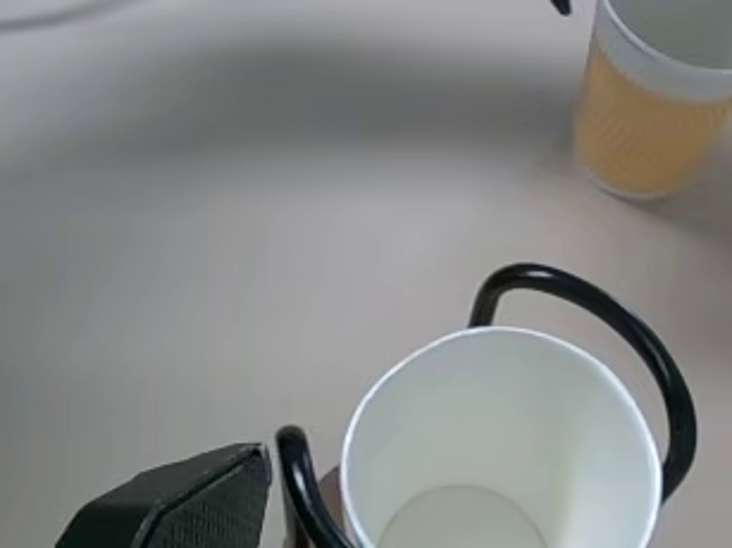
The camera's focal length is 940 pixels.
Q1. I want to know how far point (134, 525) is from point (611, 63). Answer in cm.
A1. The distance of point (134, 525) from point (611, 63) is about 31.1 centimetres.

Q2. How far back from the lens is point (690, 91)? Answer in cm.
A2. In this image, the depth of point (690, 91) is roughly 34.2 centimetres.

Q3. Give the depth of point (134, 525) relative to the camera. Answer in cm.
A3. Point (134, 525) appears at a camera distance of 7.7 centimetres.

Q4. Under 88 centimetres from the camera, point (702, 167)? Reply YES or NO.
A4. YES

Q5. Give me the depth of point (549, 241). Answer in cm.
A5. The estimated depth of point (549, 241) from the camera is 38.0 centimetres.

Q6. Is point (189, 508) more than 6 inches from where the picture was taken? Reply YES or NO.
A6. NO

